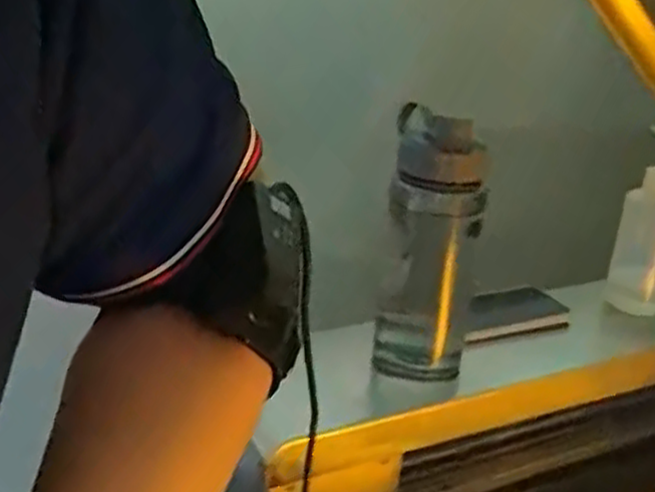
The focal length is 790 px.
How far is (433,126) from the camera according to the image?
694mm

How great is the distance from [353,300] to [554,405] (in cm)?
22.0

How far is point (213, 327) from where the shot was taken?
0.323 m

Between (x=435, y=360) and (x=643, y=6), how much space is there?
1.176ft

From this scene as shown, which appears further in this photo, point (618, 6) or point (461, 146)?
point (461, 146)

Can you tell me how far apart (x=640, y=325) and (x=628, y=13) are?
1.289 feet

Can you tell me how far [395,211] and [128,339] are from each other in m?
0.422

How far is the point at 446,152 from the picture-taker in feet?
2.174

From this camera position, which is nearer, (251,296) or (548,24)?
(251,296)

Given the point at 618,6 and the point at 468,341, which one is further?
the point at 468,341

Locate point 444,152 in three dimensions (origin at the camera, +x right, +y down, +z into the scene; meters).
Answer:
(0.099, -0.079, 0.662)

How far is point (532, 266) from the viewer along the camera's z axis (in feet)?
2.989

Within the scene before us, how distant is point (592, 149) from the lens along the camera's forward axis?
763mm

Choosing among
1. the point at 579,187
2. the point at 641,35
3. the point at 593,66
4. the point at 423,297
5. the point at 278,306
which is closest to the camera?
the point at 278,306

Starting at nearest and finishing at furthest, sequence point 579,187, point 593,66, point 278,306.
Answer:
point 278,306 → point 593,66 → point 579,187

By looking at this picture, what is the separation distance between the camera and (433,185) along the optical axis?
0.661 m

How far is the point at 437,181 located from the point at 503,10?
0.206 meters

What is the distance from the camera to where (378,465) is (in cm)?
69.6

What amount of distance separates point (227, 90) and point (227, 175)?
3.9 cm

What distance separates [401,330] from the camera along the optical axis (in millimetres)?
751

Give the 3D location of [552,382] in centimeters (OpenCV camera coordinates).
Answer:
(21.5, 13.0, 74.9)

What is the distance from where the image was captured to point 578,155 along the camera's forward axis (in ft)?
2.558

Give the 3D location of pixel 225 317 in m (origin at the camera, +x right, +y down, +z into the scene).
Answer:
(-0.041, 0.029, 0.320)
